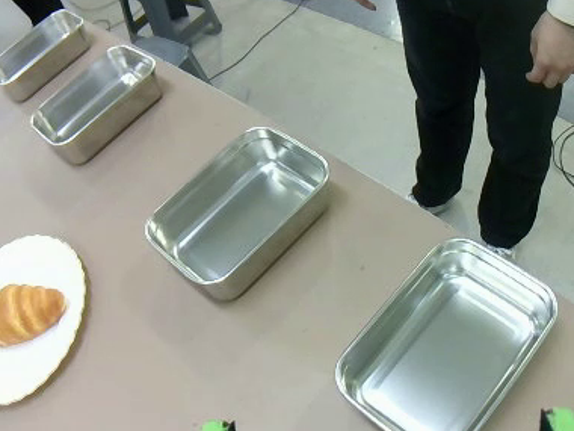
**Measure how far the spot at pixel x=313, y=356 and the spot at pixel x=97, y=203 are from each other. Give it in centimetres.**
35.9 centimetres

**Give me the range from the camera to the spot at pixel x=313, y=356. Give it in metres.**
0.502 metres

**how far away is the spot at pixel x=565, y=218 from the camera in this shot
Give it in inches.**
59.5 inches

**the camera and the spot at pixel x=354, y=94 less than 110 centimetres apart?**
No

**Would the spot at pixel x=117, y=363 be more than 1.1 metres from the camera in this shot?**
No

